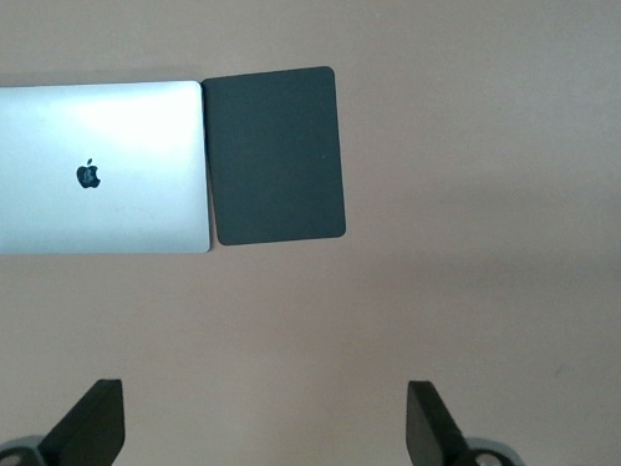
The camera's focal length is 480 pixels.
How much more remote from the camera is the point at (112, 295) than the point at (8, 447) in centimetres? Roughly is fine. 53 cm
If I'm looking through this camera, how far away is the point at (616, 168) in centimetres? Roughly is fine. 59 cm
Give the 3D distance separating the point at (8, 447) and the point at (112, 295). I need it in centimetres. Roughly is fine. 56 cm
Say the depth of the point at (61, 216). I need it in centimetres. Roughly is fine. 61 cm
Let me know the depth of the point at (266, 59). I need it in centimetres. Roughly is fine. 57 cm
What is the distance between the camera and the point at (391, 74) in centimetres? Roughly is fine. 57 cm
